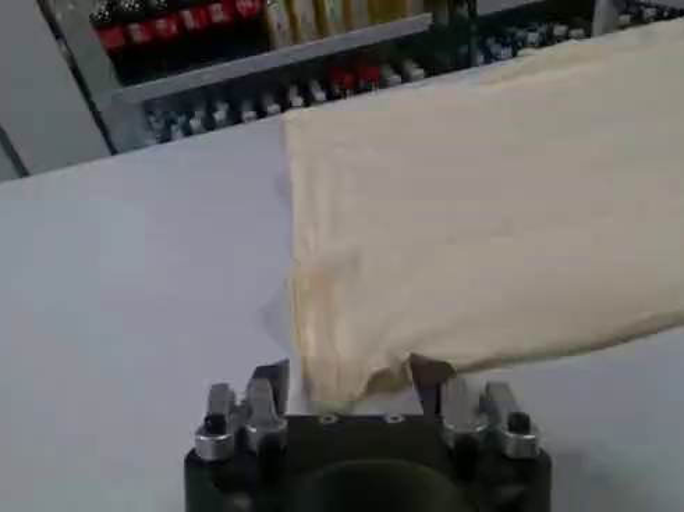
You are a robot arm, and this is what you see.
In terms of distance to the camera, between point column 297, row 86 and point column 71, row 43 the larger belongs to point column 297, row 86.
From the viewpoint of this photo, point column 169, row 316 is 30.8 cm away.
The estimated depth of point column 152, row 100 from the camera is 151.3 cm.
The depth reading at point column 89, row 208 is 46.7 cm.
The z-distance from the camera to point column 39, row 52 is 165.4 cm.
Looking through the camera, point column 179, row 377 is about 26.1 cm away.
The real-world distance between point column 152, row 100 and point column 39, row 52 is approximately 55.7 cm.
